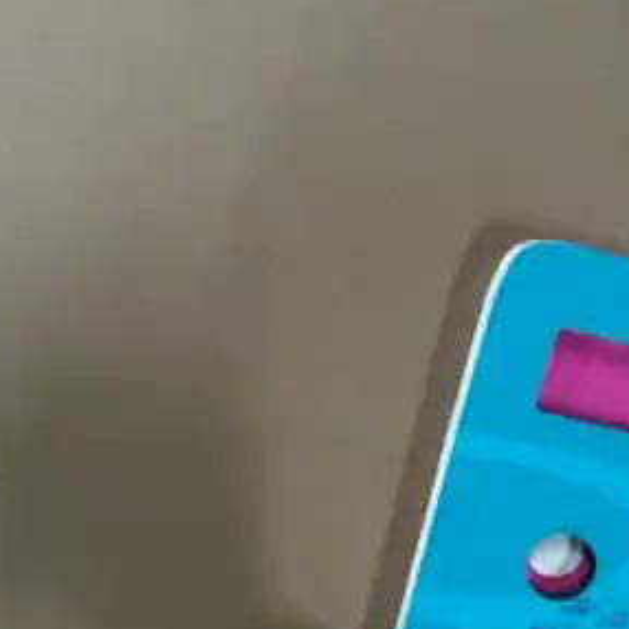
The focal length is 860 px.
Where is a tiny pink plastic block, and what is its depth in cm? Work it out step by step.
Pixel: (599, 381)
Edge pixels: (608, 422), (627, 345)
Apparent size = √((627 - 608)² + (422 - 345)²) = 79 px
Physical size ≈ 1.3 cm
Distance = focal length · physical size / apparent size = 860 · 1.3 / 79 = 14.2 cm
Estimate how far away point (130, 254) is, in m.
0.140
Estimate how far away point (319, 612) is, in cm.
15.4
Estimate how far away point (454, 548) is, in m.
0.144
